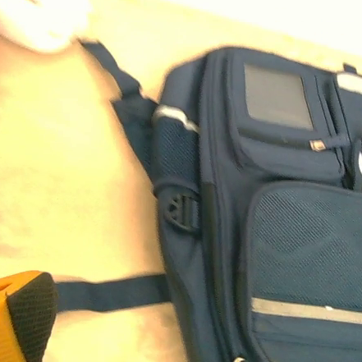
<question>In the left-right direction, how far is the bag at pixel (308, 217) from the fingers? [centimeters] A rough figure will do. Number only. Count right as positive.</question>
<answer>8</answer>
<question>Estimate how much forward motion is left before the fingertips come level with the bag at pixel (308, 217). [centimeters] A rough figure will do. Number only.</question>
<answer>15</answer>
